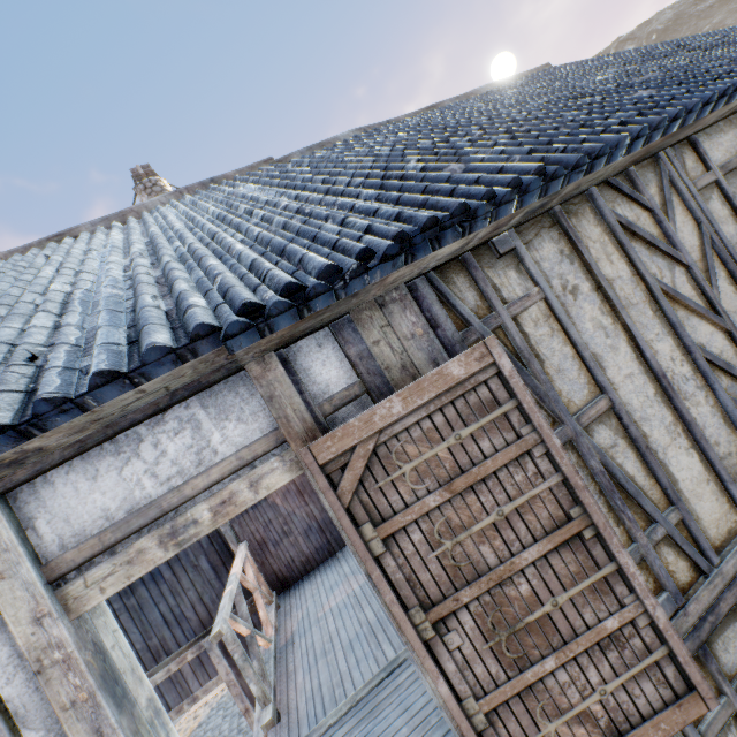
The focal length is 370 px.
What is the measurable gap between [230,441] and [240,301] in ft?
2.81

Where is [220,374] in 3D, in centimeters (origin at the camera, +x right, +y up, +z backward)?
(-79, -3, -197)

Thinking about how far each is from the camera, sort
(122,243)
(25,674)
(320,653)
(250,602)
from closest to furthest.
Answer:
(25,674), (122,243), (320,653), (250,602)

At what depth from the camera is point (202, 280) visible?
1925 mm

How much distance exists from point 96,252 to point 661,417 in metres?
4.83

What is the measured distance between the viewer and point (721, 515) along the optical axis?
2.63 meters

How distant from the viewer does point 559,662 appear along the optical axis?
6.16ft

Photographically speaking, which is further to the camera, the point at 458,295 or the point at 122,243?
the point at 122,243

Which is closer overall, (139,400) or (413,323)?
(139,400)

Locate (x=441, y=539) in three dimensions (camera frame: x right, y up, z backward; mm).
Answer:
(377, -882, -1901)

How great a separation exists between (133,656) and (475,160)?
3.63 metres

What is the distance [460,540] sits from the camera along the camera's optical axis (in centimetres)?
190

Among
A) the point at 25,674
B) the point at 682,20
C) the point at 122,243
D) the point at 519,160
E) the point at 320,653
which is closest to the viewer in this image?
the point at 25,674

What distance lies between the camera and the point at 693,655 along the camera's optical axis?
2.33m

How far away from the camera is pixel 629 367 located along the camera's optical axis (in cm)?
268

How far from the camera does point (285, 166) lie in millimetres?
4848

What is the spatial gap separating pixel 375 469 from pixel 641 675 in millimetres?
1710

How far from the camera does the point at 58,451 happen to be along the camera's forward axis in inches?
68.6

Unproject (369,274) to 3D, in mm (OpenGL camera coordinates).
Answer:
(3, 426, -1672)

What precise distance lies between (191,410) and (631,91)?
4.33m

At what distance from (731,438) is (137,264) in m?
4.47

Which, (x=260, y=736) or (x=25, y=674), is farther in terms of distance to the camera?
(x=260, y=736)

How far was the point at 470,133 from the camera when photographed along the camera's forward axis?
3.46m
